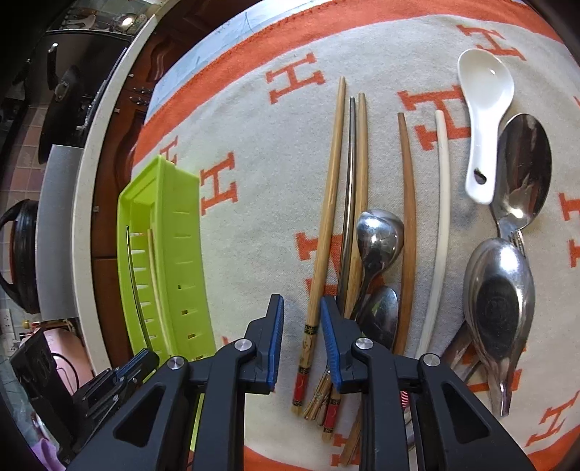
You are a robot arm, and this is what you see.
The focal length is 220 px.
Q1. Okay, the surface at column 130, row 204 versus the surface at column 211, row 242: which one's closer to the camera?
A1. the surface at column 211, row 242

Q2. Which is nearer to us in this shot, the surface at column 380, row 340 or the surface at column 250, row 86?
A2. the surface at column 380, row 340

Q3. How far apart are the surface at column 250, row 86 and the surface at column 372, row 370 in real space, point to point?
A3. 219 millimetres

Q4. I want to know how far the surface at column 415, row 195 is from the camera.
A4. 105 millimetres

